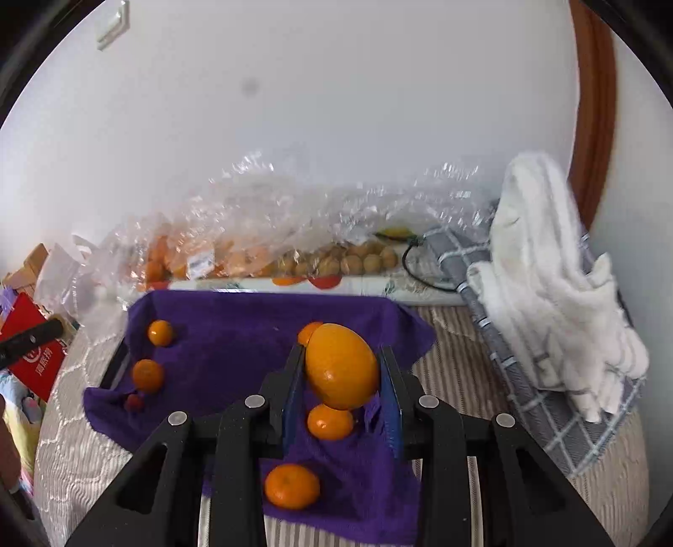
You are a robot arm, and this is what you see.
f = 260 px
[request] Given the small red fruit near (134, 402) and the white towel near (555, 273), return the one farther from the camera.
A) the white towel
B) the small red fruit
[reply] B) the small red fruit
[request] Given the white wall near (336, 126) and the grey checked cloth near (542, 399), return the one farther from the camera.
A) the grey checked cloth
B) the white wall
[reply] B) the white wall
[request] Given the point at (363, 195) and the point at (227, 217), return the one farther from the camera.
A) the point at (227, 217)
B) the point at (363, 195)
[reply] A) the point at (227, 217)
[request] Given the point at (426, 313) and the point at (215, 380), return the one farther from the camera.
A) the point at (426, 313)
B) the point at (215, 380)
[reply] A) the point at (426, 313)
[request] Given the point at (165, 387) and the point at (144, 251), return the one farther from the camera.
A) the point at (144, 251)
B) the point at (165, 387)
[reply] A) the point at (144, 251)
